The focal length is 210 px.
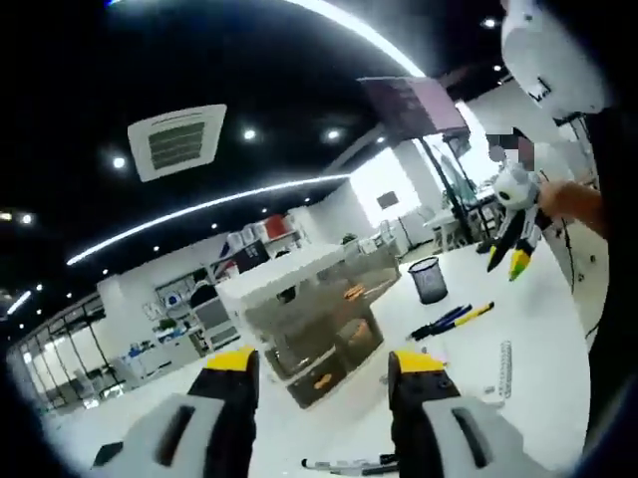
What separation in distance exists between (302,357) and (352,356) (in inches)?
4.16

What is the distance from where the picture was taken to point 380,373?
0.32m

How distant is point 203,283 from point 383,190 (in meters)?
4.62

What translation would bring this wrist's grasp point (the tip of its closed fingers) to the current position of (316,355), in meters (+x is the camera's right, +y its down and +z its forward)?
(-0.009, 0.117, 0.192)

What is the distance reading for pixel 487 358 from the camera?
0.20 m

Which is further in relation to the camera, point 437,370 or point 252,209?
point 252,209

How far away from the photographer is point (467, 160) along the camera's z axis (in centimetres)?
336.2

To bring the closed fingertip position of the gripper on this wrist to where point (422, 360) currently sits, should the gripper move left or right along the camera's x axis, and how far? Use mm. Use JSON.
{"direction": "right", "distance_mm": 51}

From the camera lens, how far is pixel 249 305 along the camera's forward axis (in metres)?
0.28

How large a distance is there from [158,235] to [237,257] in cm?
242.5

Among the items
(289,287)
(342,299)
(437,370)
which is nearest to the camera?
(437,370)

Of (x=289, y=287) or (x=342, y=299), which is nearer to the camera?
(x=342, y=299)

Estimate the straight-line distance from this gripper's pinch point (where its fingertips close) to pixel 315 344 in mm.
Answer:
220

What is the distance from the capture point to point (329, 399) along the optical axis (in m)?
0.30

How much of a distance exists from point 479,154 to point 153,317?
819.4cm

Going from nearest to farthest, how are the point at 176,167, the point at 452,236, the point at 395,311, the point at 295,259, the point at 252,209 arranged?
the point at 295,259 → the point at 395,311 → the point at 176,167 → the point at 452,236 → the point at 252,209

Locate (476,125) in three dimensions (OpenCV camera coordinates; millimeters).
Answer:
(3232, -2695, 2942)

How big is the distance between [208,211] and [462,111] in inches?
238.37

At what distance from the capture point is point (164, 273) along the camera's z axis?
4.11 meters

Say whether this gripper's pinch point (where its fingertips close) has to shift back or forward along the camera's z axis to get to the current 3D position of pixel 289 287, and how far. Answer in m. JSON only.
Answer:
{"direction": "forward", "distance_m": 0.200}

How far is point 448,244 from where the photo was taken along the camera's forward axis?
7.366ft

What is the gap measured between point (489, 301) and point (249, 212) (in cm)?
568.5

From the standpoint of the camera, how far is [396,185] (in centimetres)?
485.7

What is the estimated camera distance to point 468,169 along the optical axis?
11.178 feet

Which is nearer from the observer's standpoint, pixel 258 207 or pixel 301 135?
pixel 301 135

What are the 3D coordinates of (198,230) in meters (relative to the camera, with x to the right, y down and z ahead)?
(-3.128, -0.566, 4.601)

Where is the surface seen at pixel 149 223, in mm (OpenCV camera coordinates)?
(-2948, -499, 2621)
